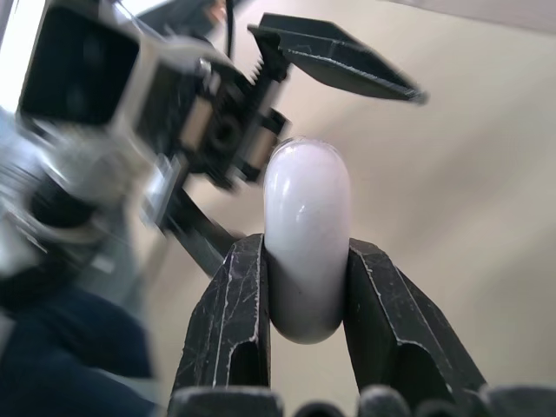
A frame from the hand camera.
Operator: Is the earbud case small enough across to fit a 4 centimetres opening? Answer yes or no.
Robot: yes
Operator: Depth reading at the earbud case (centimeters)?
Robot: 7.5 centimetres
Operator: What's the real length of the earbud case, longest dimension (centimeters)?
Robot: 4.9 centimetres
